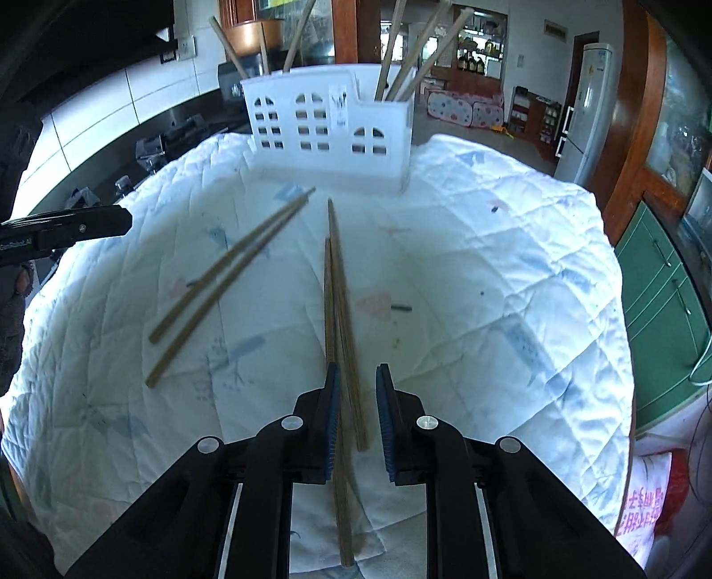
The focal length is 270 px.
### How far is pixel (294, 313) from where the picture was taken? Answer in a sentence.
The depth is 7.5 inches.

### What's the camera's distance to pixel (226, 197)? Answer in a sentence.
Pixel (226, 197) sits about 12.1 inches away.

### Is pixel (505, 92) more remote from the camera than pixel (536, 184)? Yes or no?
yes

### Work out whether pixel (401, 394) or pixel (182, 262) is the more distant one. Answer in a sentence.
The more distant is pixel (182, 262).

